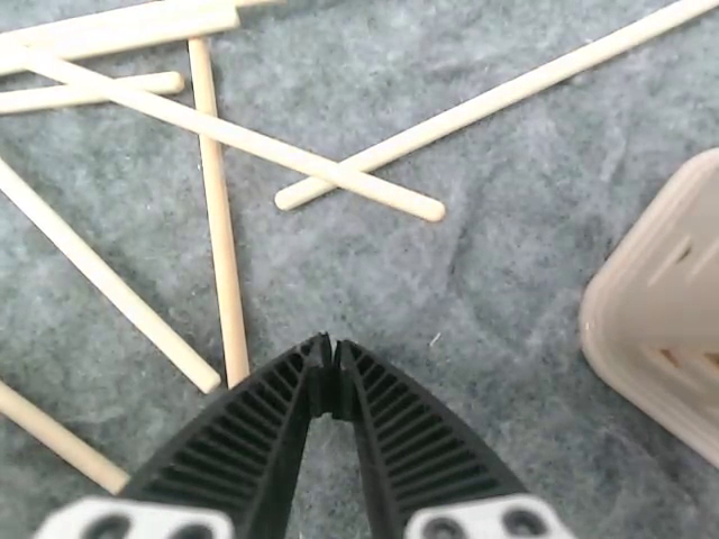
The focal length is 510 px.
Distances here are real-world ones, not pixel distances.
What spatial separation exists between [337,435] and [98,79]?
12.3cm

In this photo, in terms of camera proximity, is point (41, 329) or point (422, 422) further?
point (41, 329)

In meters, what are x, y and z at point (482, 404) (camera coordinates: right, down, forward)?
(0.033, 0.036, 0.131)

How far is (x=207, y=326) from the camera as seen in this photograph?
138 mm

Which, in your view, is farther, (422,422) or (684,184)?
(684,184)

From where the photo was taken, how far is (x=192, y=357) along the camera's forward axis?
0.444ft

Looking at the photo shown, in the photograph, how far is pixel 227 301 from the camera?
5.38 inches

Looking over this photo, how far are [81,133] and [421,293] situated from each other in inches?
4.32

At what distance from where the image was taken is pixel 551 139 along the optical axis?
0.14 meters

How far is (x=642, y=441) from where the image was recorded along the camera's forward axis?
127mm

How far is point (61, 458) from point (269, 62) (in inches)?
4.84

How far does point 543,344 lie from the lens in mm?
132

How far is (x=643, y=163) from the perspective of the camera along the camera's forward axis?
13.7 centimetres

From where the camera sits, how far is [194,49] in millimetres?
150

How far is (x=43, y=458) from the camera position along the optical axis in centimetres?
13.5

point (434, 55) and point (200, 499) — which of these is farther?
point (434, 55)

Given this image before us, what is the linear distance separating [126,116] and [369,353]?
0.10 meters

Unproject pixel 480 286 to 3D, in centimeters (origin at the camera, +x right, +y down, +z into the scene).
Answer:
(3.3, 0.6, 13.6)

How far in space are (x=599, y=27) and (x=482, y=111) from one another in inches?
1.60

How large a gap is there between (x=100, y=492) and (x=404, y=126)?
12.7 centimetres

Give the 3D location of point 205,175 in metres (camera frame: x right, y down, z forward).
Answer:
(-0.042, -0.025, 0.144)
